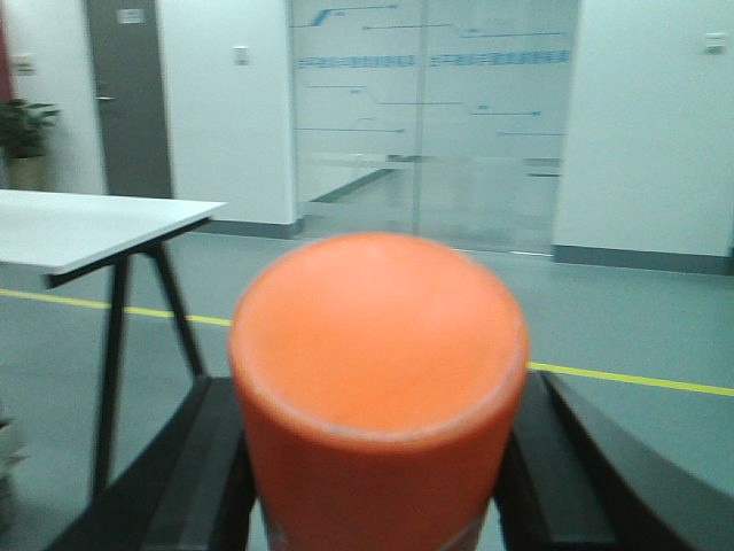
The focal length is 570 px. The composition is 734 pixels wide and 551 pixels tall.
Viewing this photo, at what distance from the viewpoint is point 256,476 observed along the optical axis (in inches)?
3.43

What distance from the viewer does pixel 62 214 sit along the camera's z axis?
1595 mm

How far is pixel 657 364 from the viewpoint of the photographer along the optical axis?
2061 mm

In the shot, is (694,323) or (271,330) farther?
(694,323)

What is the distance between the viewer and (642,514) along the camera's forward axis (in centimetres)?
6.9

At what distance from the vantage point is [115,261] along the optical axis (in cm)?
127.4

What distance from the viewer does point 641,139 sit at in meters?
2.912

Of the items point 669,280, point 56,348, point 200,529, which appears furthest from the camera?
point 669,280

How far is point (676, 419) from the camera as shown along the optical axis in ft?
5.693

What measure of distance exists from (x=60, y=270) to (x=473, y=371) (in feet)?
4.022

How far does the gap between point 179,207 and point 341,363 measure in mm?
1680

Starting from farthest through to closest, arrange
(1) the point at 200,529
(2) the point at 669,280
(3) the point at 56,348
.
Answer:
(2) the point at 669,280
(3) the point at 56,348
(1) the point at 200,529

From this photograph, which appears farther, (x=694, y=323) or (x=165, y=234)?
(x=694, y=323)

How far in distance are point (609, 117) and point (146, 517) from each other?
321.8 centimetres

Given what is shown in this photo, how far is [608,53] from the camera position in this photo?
287.7 centimetres

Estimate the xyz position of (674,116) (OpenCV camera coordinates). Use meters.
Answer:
(1.536, -0.697, 2.849)

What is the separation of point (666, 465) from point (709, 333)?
8.522ft

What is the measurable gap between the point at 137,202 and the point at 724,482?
180.1 cm

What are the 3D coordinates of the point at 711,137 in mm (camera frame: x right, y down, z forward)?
(1704, -590, 2821)

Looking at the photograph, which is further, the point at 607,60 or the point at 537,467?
the point at 607,60

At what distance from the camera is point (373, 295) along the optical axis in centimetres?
8.5

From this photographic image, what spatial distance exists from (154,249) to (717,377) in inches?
73.56

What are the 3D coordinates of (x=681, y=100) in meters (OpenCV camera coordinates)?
(1.558, -0.771, 2.826)
